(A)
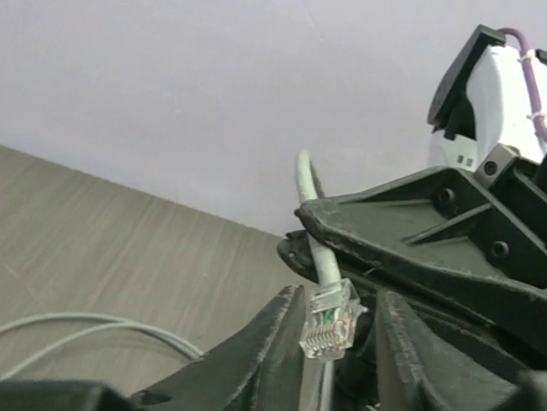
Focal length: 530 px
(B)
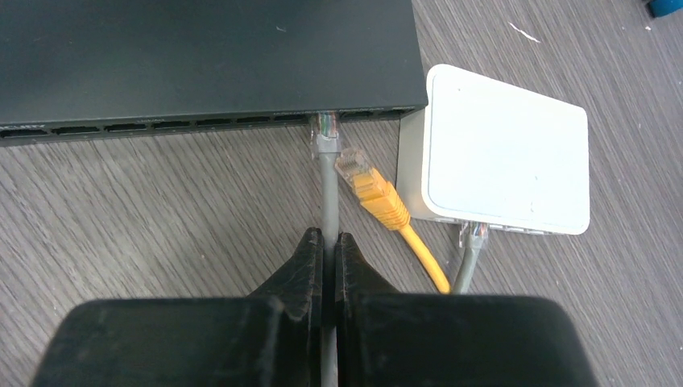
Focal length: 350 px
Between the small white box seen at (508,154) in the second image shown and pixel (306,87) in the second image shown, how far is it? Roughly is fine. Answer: ~10cm.
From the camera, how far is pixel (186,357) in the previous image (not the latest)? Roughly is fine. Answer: ~62cm.
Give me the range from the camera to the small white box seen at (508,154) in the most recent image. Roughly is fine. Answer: ~16cm.
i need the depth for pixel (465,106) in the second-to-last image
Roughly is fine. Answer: ~52cm.
